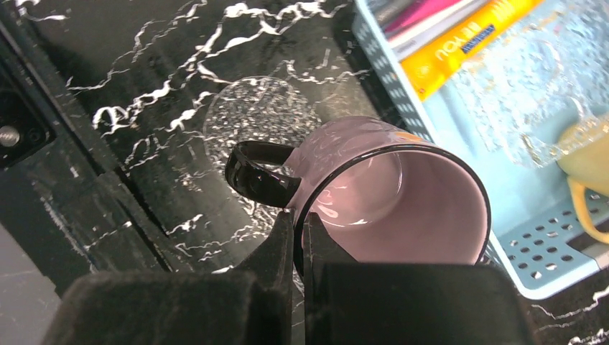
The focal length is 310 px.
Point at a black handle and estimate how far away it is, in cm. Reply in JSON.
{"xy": [267, 187], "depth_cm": 13.5}
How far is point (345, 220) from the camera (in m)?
0.193
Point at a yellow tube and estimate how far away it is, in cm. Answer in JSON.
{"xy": [430, 66], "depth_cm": 28.8}
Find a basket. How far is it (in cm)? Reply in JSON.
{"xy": [546, 264], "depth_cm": 27.3}
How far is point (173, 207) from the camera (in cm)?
33.1
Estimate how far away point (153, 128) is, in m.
0.316
